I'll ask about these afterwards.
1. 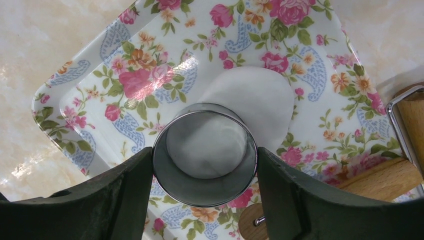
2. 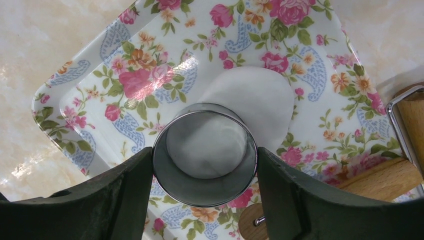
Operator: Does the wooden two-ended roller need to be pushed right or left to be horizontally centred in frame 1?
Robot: left
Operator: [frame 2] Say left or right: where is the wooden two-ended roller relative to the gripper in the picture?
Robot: right
